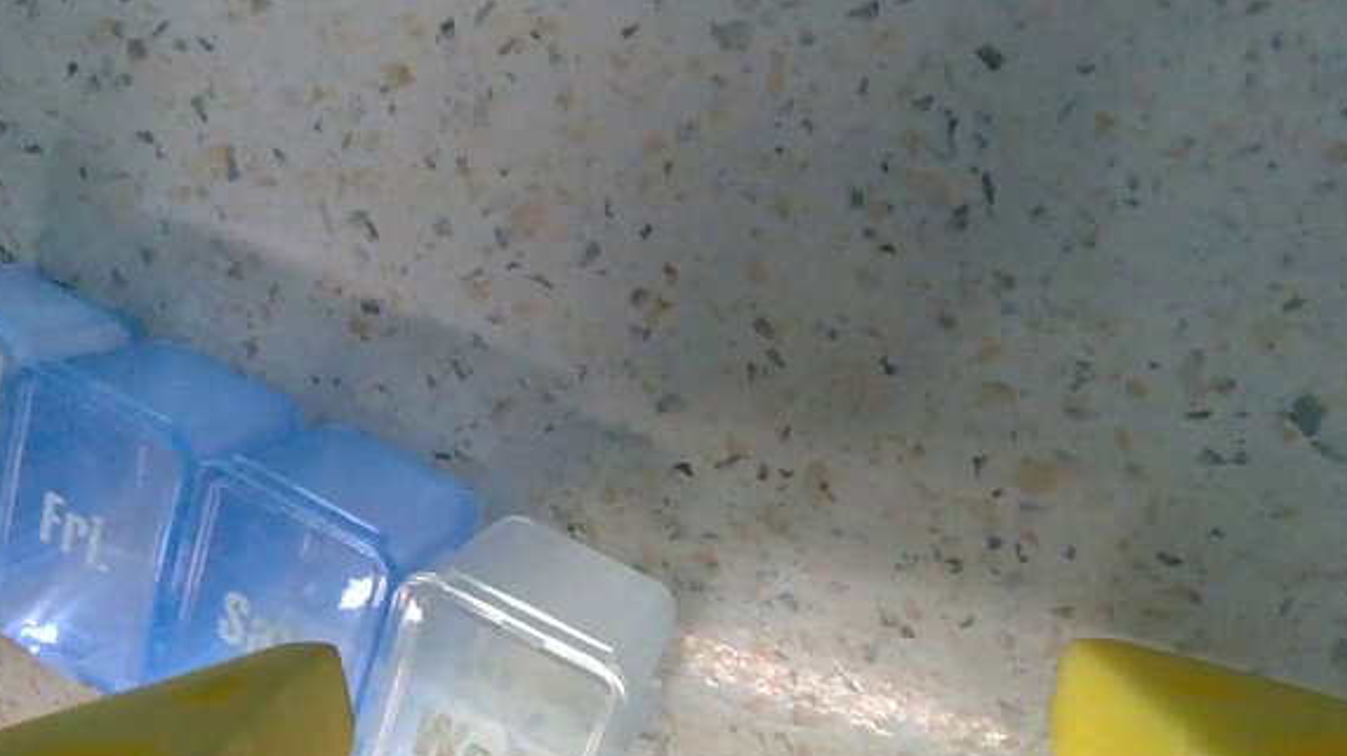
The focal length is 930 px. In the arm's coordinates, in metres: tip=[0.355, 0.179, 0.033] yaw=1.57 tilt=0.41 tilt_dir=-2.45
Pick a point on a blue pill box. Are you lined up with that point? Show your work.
Blue pill box: at (102, 443)
Spot straight below the gripper: (743, 600)
Gap right in the image ≈ -0.075 m
Gap up in the image ≈ 0.021 m
Image right, in the arm's axes = (cos(yaw), sin(yaw)) = (cos(1.57), sin(1.57)) = (0.001, 1.000)
Image up, in the arm's axes = (-sin(yaw), cos(yaw)) = (-1.000, 0.001)
Move = gap right × image right + gap up × image up = -0.075 × (0.001, 1.000) + 0.021 × (-1.000, 0.001) = (-0.021, -0.075) m
New position = tip + move = (0.355, 0.179) + (-0.021, -0.075) = (0.334, 0.104) m
Distance to move = √((-0.021)² + (-0.075)²) = 0.078 m
Lined up (within 0.02 m)? 0.078 ≥ 0.02, so no
